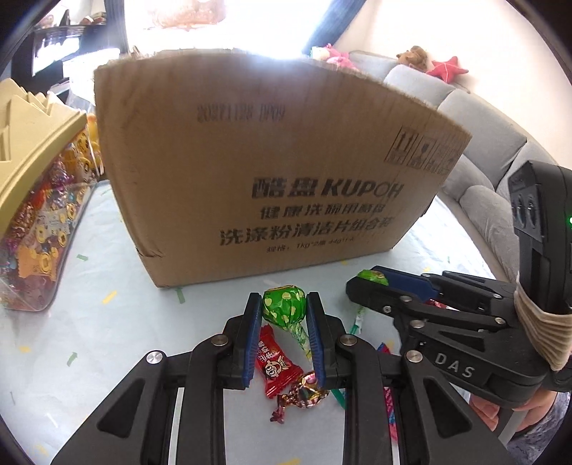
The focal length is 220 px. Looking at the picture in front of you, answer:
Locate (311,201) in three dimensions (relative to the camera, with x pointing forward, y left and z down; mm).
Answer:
(118, -15, -23)

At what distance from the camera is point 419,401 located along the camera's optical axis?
43 mm

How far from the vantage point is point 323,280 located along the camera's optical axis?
18.1 centimetres

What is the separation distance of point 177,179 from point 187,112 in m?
0.030

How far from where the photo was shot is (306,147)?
88 millimetres

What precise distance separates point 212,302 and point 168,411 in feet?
0.327

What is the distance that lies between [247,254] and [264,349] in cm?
6.2

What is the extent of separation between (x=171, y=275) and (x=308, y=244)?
0.098 metres

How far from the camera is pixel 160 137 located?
0.064 meters

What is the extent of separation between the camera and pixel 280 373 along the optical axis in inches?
4.61

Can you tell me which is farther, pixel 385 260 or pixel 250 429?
pixel 385 260

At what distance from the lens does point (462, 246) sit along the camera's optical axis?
0.264 metres

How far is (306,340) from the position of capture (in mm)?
115

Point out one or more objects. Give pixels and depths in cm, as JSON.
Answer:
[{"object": "box", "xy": [272, 171], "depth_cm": 9.4}, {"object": "green lollipop", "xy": [284, 309], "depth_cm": 11.1}]

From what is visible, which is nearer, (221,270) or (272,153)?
(272,153)

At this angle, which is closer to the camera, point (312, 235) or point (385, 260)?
point (312, 235)

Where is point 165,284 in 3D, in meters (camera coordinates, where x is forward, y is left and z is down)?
(0.141, 0.085, 0.030)

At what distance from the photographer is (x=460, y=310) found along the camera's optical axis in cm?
11.7
